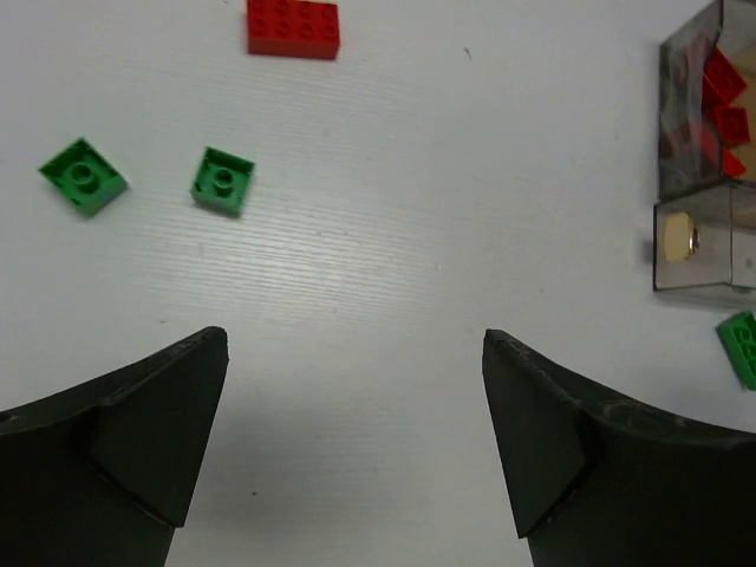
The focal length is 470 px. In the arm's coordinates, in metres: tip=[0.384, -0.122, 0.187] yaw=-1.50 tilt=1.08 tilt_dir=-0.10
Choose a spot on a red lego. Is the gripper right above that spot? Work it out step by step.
Red lego: at (289, 28)
Going straight down, the gripper lands at: (288, 354)
Offset right in the picture ≈ -0.010 m
Offset up in the picture ≈ 0.217 m
Picture right, in the arm's axes = (cos(yaw), sin(yaw)) = (cos(-1.50), sin(-1.50)) = (0.071, -0.997)
Picture up, in the arm's axes = (-sin(yaw), cos(yaw)) = (0.997, 0.071)
Move = offset right · picture right + offset up · picture up = -0.010 · (0.071, -0.997) + 0.217 · (0.997, 0.071) = (0.216, 0.025) m
Goal = tip + move = (0.384, -0.122) + (0.216, 0.025) = (0.600, -0.097) m
Length of the move = √(0.216² + 0.025²) = 0.217 m
Lined up (within 0.02 m)? 0.217 ≥ 0.02, so no
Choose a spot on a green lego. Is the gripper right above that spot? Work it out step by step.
Green lego: at (79, 171)
Going straight down, the gripper lands at: (288, 354)
Offset right in the picture ≈ -0.129 m
Offset up in the picture ≈ 0.105 m
Picture right, in the arm's axes = (cos(yaw), sin(yaw)) = (cos(-1.50), sin(-1.50)) = (0.071, -0.997)
Picture up, in the arm's axes = (-sin(yaw), cos(yaw)) = (0.997, 0.071)
Move = offset right · picture right + offset up · picture up = -0.129 · (0.071, -0.997) + 0.105 · (0.997, 0.071) = (0.096, 0.136) m
Goal = tip + move = (0.384, -0.122) + (0.096, 0.136) = (0.480, 0.014) m
Length of the move = √(0.096² + 0.136²) = 0.166 m
Lined up (within 0.02 m)? 0.166 ≥ 0.02, so no
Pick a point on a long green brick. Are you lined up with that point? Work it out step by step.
Long green brick: at (736, 331)
Going straight down, the gripper lands at: (288, 354)
Offset right in the picture ≈ 0.388 m
Offset up in the picture ≈ 0.021 m
Picture right, in the arm's axes = (cos(yaw), sin(yaw)) = (cos(-1.50), sin(-1.50)) = (0.071, -0.997)
Picture up, in the arm's axes = (-sin(yaw), cos(yaw)) = (0.997, 0.071)
Move = offset right · picture right + offset up · picture up = 0.388 · (0.071, -0.997) + 0.021 · (0.997, 0.071) = (0.048, -0.385) m
Goal = tip + move = (0.384, -0.122) + (0.048, -0.385) = (0.432, -0.507) m
Length of the move = √(0.048² + (-0.385)²) = 0.388 m
Lined up (within 0.02 m)? 0.388 ≥ 0.02, so no
